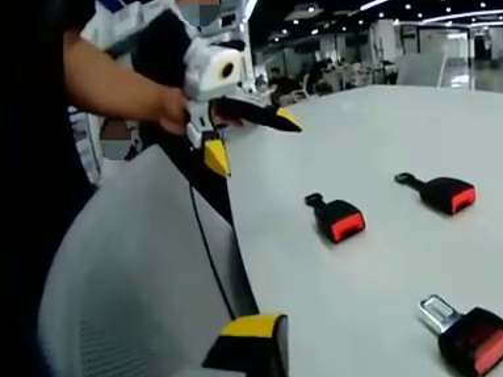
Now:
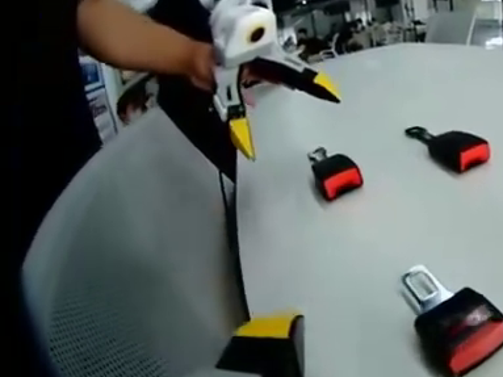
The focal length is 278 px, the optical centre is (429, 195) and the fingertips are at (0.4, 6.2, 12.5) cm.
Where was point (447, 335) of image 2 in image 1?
[467, 346]
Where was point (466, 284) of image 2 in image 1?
[476, 305]
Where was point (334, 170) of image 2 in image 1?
[339, 215]
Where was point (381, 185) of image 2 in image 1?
[382, 228]
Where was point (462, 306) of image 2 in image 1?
[476, 322]
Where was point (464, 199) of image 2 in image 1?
[457, 236]
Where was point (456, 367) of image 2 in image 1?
[478, 370]
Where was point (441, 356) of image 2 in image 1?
[464, 364]
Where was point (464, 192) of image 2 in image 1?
[456, 231]
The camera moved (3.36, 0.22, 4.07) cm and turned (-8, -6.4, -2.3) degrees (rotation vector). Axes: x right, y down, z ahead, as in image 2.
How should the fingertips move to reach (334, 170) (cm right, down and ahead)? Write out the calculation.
Match in image 1: (339, 215)
Lens distortion: small
Without the rotation = (339, 215) rotated by (8, 6.4, 2.3) degrees = (372, 173)
Parallax in x = 372 - 334 = 38 px
Pixels from centre = 372 - 429 = -57 px
Depth = (focal length * move right - pixels from centre * move ahead) / parallax = (278 * 3.36 - (-57) * 4.07) / 38 = (934.08 - (-231.99)) / 38 = 1166.07 / 38 = 30.7 cm
Right of the camera ~ -11.1 cm
Down from the camera ~ -3.0 cm
From the fingertips = (right, down, depth) - fingertips = (-11.1, -3.0, 30.7) - (0.4, 6.2, 12.5) = (-11.5, -9.2, 18.2) cm
Would the fingertips close on that exact spot? no
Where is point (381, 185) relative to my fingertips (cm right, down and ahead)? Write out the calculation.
Match in image 1: (382, 228)
Lens distortion: small
Without the rotation = (382, 228) rotated by (8, 6.4, 2.3) degrees = (413, 188)
Parallax in x = 413 - 381 = 32 px
Pixels from centre = 413 - 429 = -16 px
Depth = (focal length * move right - pixels from centre * move ahead) / parallax = (278 * 3.36 - (-16) * 4.07) / 32 = (934.08 - (-65.12)) / 32 = 999.2 / 32 = 31.2 cm
Right of the camera = (x - centre x) * depth / focal length = (381 - 429) * 31.2 / 278 = -5.4 cm
Down from the camera = (y - centre y) * depth / focal length = (185 - 195) * 31.2 / 278 = -1.1 cm
From the fingertips = (right, down, depth) - fingertips = (-5.4, -1.1, 31.2) - (0.4, 6.2, 12.5) = (-5.8, -7.3, 18.7) cm
Would the fingertips close on that exact spot? no
